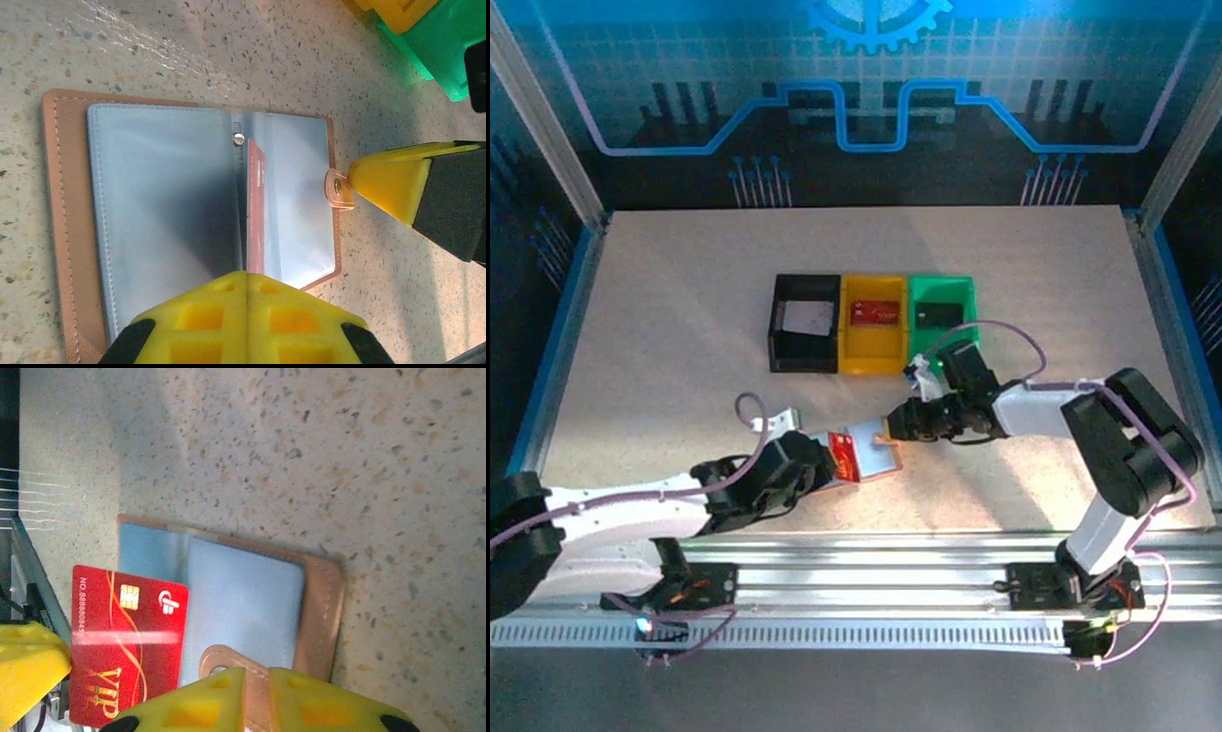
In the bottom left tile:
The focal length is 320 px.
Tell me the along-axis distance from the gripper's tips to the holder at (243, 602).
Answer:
approximately 2.9 centimetres
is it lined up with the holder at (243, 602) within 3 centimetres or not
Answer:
yep
